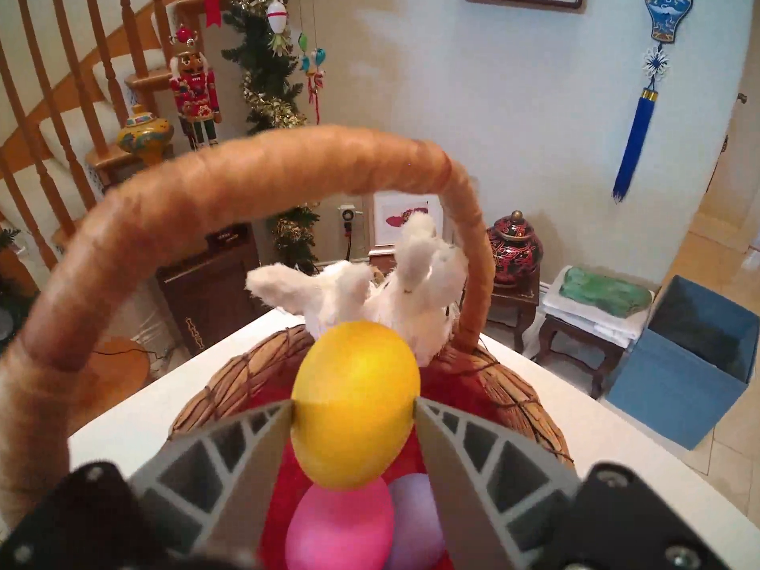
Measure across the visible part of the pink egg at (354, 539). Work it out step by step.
Actual size ≈ 4.1 cm
Edges: (284, 547), (393, 535)
Apparent size = √((393 - 284)² + (547 - 535)²) = 110 px
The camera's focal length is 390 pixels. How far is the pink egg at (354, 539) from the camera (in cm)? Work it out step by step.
Depth = focal length · actual size / apparent size = 390 · 4.1 / 110 = 14.5 cm
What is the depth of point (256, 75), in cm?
98.9
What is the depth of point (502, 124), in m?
1.219
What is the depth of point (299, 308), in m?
0.233
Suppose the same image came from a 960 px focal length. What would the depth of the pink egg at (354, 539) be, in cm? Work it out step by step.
Depth = focal length · actual size / apparent size = 960 · 4.1 / 110 = 35.8 cm
